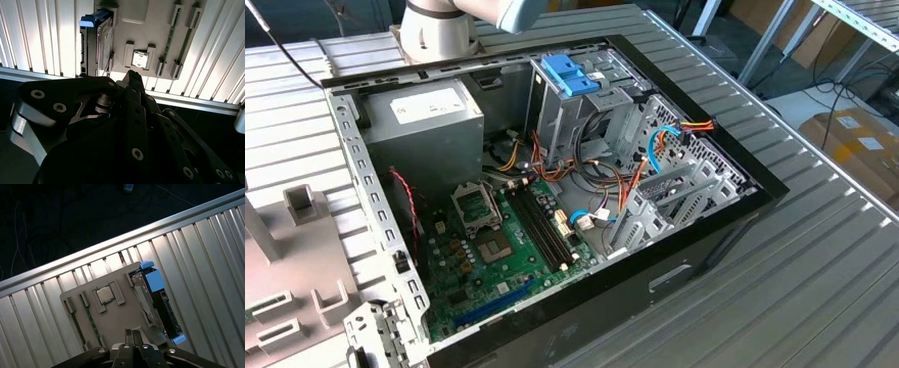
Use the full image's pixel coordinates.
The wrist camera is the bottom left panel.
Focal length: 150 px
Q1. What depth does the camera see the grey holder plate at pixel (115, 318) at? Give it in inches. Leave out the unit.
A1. 13.9

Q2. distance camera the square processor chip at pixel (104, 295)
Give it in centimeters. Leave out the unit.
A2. 34.5

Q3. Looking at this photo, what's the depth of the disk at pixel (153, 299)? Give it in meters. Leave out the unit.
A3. 0.209

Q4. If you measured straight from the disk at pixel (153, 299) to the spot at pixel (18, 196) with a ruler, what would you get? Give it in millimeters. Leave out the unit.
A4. 1488

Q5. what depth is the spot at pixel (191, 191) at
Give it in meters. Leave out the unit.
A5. 1.239

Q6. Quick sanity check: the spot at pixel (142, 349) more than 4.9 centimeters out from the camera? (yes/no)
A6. Yes

